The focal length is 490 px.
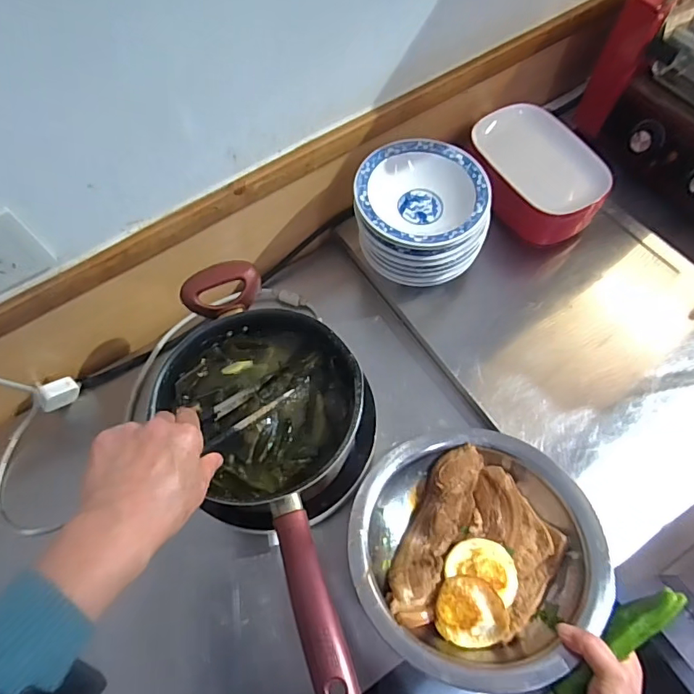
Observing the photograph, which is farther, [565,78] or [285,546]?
[565,78]

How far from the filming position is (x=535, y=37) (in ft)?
2.23

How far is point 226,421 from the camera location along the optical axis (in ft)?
1.72

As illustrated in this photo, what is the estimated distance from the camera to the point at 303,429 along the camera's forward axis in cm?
53.8

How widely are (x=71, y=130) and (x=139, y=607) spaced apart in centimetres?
69.5

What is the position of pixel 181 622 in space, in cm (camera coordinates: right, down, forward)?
(-19.5, 32.5, 57.7)

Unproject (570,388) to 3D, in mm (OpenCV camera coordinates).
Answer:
(297, 56, 654)

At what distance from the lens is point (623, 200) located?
802 mm

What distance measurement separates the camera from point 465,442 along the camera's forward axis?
0.59 meters

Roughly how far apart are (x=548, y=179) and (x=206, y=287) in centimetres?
49.8

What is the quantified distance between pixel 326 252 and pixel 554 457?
1.536 feet

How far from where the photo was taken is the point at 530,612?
510 mm

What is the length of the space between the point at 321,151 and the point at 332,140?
20 millimetres

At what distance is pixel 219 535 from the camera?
23.50 inches

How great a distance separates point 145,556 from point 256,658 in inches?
12.30

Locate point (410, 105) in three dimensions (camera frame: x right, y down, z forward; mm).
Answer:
(83, -315, 651)

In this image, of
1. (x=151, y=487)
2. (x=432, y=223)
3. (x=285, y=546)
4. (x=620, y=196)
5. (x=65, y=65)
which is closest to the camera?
(x=151, y=487)

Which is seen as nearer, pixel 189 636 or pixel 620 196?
pixel 189 636

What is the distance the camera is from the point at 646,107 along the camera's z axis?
71.5 centimetres

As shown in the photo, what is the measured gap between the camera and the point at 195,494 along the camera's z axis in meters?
0.38

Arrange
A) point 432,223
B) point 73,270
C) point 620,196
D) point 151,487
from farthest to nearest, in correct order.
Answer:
point 620,196, point 432,223, point 73,270, point 151,487

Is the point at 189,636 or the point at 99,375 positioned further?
the point at 99,375

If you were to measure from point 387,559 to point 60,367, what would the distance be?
1.658 ft
